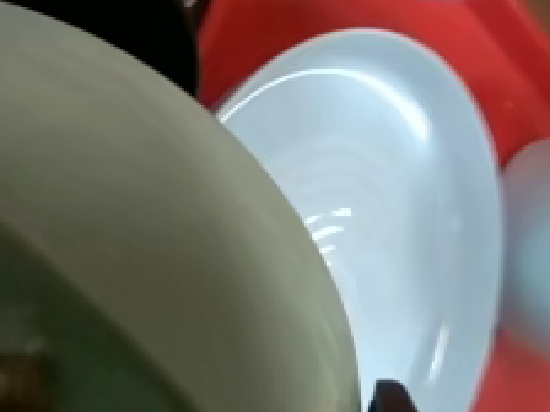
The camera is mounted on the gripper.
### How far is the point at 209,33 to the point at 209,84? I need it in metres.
0.015 m

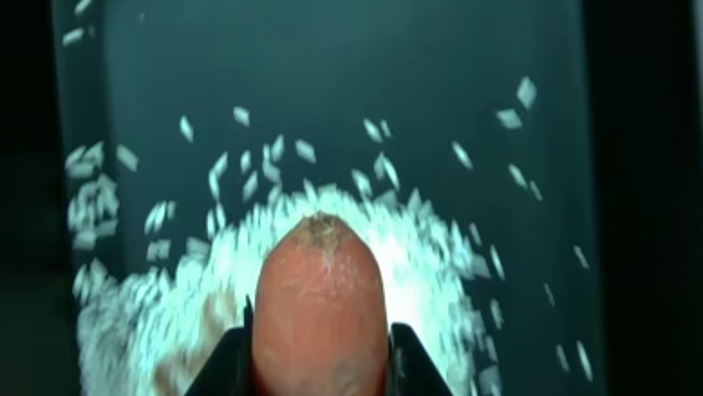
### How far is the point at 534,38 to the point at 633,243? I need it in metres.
0.073 m

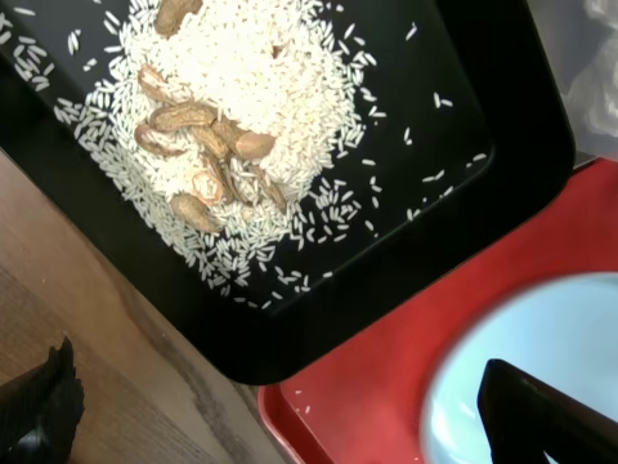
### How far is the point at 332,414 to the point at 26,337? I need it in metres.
0.184 m

